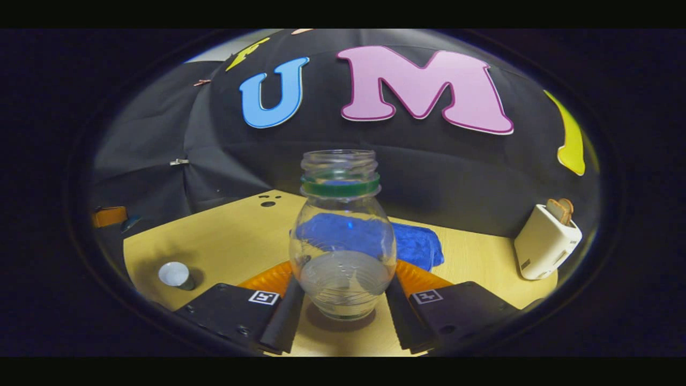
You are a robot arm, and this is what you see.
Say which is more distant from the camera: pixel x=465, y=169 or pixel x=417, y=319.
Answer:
pixel x=465, y=169
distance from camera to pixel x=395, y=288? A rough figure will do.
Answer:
around 4 inches
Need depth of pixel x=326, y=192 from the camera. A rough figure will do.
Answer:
around 3 inches
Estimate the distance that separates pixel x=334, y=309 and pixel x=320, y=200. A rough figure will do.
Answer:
around 3 inches
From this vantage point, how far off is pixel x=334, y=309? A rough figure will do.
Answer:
around 4 inches
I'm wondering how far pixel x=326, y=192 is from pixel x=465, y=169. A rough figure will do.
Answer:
around 18 inches
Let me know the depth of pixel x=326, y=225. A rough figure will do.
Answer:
around 3 inches
